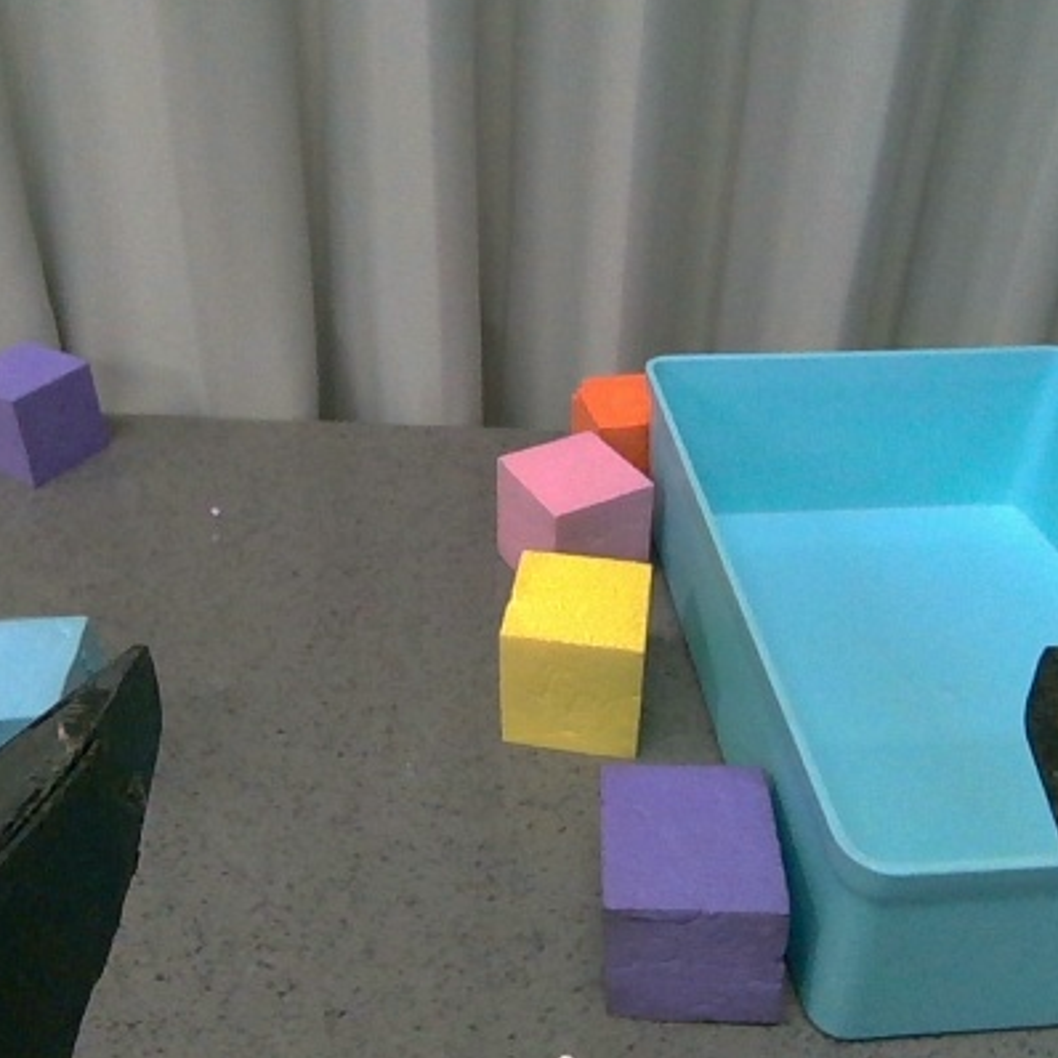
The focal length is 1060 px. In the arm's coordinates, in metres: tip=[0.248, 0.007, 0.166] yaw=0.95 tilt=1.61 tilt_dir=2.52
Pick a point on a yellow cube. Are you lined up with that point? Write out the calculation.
Yellow cube: at (575, 626)
Going straight down, the gripper lands: below the image
Gap right in the image ≈ 0.023 m
Gap up in the image ≈ 0.274 m
Image right, in the arm's axes = (cos(yaw), sin(yaw)) = (cos(0.95), sin(0.95)) = (0.582, 0.813)
Image up, in the arm's axes = (-sin(yaw), cos(yaw)) = (-0.813, 0.582)
Move = gap right × image right + gap up × image up = 0.023 × (0.582, 0.813) + 0.274 × (-0.813, 0.582) = (-0.209, 0.178) m
Target = tip + move = (0.248, 0.007) + (-0.209, 0.178) = (0.039, 0.185) m
Length of the move = √((-0.209)² + 0.178²) = 0.275 m
Lined up (within 0.02 m)? 0.275 ≥ 0.02, so no
